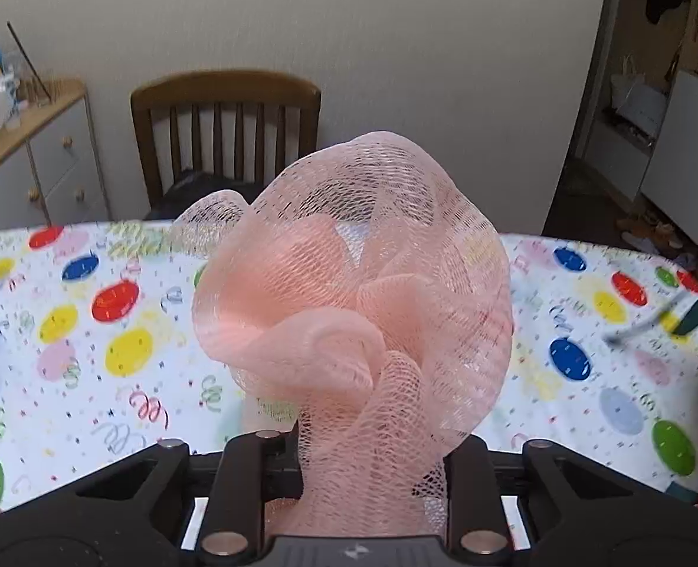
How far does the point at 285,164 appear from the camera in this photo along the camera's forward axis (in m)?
0.965

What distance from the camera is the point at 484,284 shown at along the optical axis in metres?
0.097

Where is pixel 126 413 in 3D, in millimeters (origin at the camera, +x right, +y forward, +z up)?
(-142, 247, -81)

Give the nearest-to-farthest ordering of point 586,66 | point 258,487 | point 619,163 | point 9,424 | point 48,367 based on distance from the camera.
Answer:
point 258,487 → point 9,424 → point 48,367 → point 586,66 → point 619,163

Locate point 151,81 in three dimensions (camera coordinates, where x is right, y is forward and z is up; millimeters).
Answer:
(-447, 858, 463)

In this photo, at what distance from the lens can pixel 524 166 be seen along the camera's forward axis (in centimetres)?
110.8

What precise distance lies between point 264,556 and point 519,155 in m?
1.194

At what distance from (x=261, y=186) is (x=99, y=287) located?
2.182 feet

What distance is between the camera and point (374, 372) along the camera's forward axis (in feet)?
0.283

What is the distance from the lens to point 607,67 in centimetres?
219.5

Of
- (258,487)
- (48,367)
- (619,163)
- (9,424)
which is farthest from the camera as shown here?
(619,163)

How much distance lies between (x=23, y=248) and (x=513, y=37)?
104.7 centimetres

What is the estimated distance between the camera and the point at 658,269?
42.4 centimetres

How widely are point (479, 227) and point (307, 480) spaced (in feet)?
0.229

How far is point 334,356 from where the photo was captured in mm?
85

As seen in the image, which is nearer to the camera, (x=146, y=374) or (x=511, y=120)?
(x=146, y=374)

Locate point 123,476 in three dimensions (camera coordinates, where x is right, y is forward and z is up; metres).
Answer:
(-0.044, 0.072, -0.037)

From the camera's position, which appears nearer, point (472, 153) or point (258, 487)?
point (258, 487)

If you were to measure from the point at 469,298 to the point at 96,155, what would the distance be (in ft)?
3.604

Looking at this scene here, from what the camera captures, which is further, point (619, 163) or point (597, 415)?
point (619, 163)

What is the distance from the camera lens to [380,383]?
0.086 meters

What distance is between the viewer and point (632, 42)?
6.686ft

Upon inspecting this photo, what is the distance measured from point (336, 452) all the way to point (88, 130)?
1066mm
